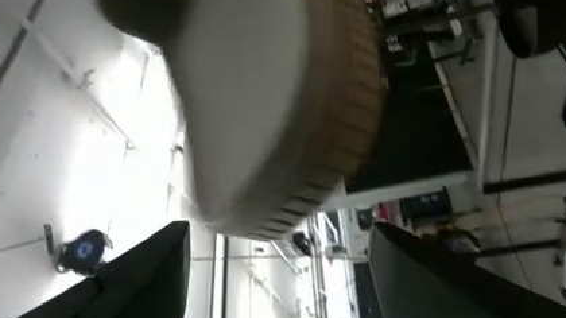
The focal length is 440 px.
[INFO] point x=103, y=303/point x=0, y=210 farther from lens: Point x=0, y=210.
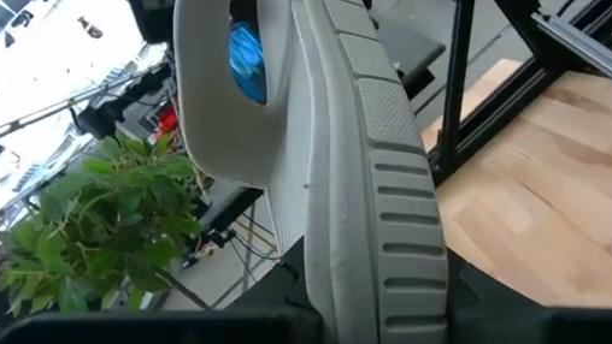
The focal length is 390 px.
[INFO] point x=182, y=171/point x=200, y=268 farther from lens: Point x=200, y=268.
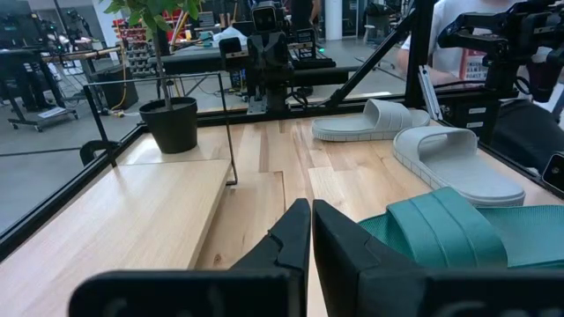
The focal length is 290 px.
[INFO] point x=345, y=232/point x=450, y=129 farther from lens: Point x=450, y=129.
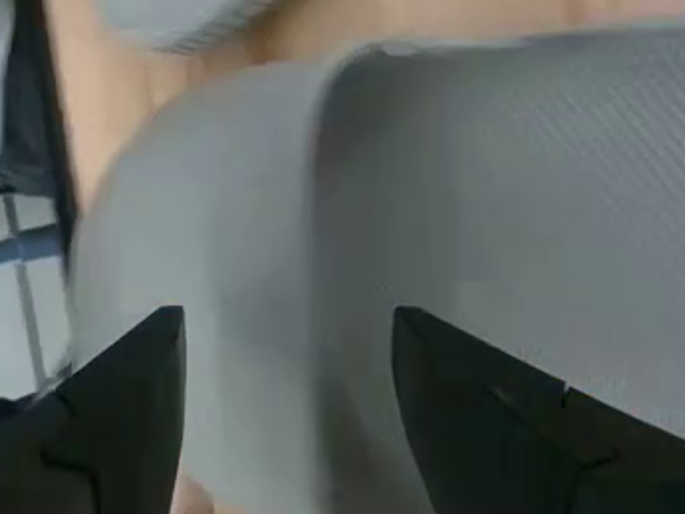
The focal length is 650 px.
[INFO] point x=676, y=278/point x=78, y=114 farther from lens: Point x=78, y=114.
